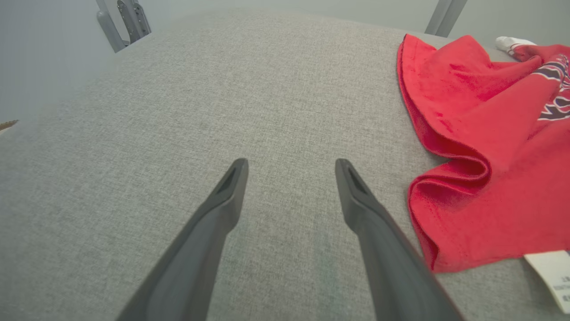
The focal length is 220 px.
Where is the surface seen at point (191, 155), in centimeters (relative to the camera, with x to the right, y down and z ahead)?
(-6.9, 0.0, 16.2)

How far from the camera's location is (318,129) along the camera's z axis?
17.8 centimetres

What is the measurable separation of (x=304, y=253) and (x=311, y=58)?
0.682 feet

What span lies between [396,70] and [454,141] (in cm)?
12.5

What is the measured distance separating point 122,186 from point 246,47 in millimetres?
205

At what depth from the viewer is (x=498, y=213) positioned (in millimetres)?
136

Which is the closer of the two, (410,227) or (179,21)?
(410,227)

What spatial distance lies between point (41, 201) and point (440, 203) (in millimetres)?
269

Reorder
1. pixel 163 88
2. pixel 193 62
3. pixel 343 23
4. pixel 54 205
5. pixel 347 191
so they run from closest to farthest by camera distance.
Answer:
1. pixel 347 191
2. pixel 54 205
3. pixel 163 88
4. pixel 193 62
5. pixel 343 23

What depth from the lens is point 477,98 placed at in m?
0.204

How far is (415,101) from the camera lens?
188 mm

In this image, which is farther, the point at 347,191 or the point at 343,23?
the point at 343,23

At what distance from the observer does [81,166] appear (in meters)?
0.155

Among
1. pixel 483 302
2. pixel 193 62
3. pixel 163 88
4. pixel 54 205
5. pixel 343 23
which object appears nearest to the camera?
pixel 483 302

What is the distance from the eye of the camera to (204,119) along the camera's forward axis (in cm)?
18.3

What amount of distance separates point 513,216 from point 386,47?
228 millimetres

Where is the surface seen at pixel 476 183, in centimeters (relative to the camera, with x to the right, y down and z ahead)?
(11.5, 1.7, 12.6)

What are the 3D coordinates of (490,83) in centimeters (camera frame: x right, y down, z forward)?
(20.6, -7.2, 20.7)

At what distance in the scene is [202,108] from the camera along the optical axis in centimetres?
19.2

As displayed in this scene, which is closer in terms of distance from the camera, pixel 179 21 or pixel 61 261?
pixel 61 261

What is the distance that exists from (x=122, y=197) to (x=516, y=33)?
93.1 centimetres

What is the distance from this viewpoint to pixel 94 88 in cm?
21.4

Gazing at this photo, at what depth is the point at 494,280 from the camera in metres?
0.117
